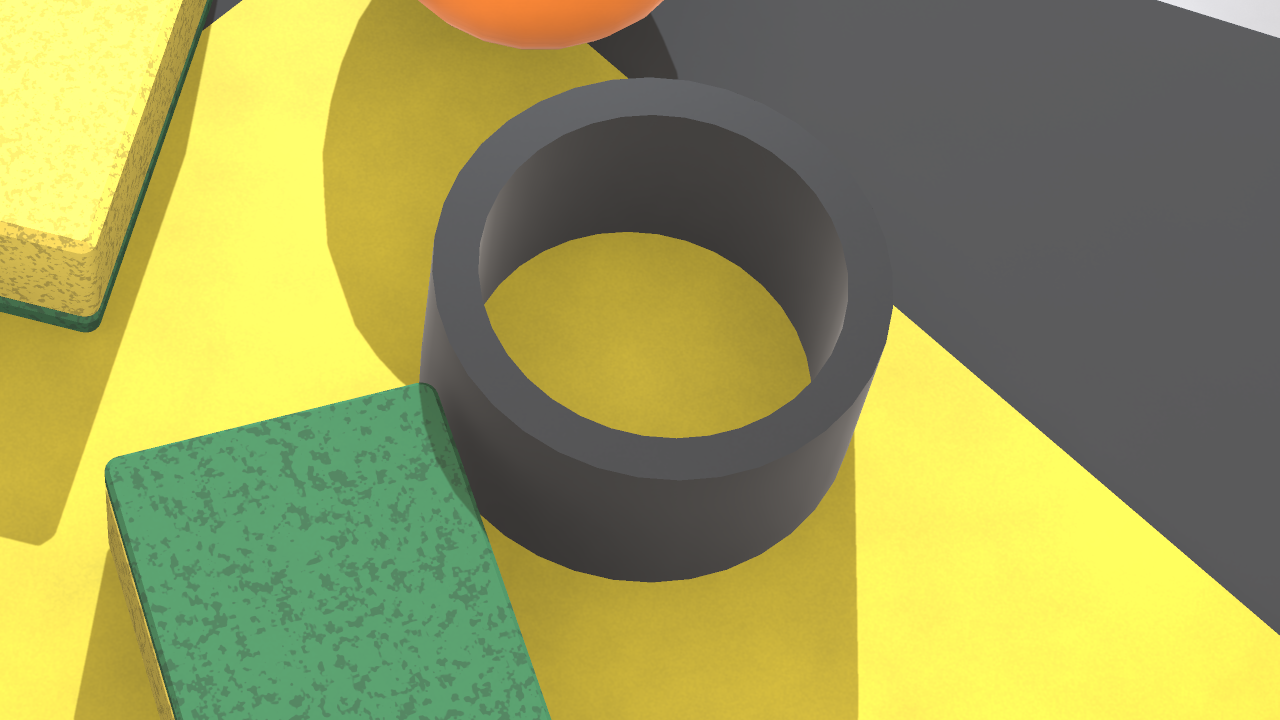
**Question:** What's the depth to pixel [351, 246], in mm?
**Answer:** approximately 745 mm

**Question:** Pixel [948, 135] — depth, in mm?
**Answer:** approximately 779 mm

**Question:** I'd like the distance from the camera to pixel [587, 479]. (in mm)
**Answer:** approximately 677 mm

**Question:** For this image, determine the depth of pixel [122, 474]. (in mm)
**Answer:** approximately 674 mm

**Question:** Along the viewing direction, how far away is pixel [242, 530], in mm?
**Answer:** approximately 671 mm

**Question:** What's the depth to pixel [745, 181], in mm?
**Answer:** approximately 726 mm

